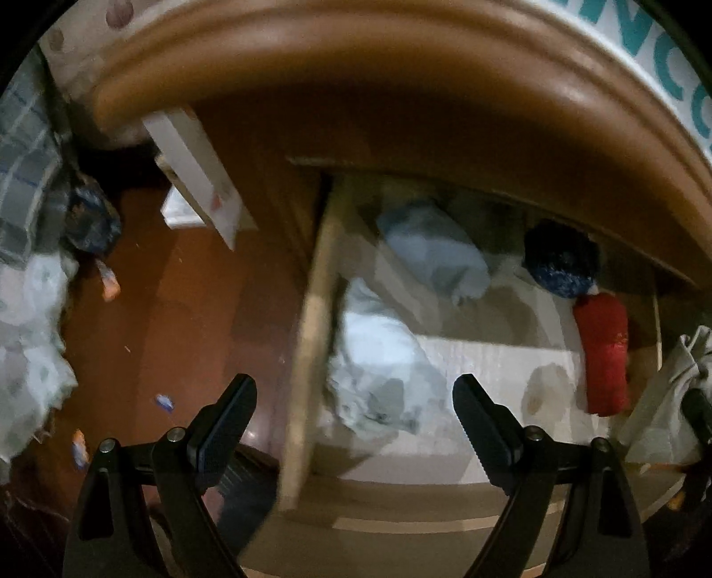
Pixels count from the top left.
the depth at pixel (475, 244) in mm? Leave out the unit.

209

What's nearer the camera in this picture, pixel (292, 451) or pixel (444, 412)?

pixel (292, 451)

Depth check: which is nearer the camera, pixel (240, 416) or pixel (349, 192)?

pixel (240, 416)

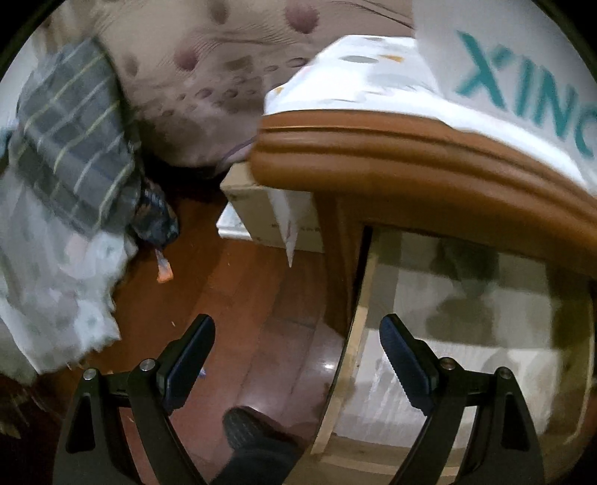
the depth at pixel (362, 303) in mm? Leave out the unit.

194

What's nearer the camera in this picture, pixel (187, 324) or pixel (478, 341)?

pixel (478, 341)

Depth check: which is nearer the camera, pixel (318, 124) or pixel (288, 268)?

pixel (318, 124)

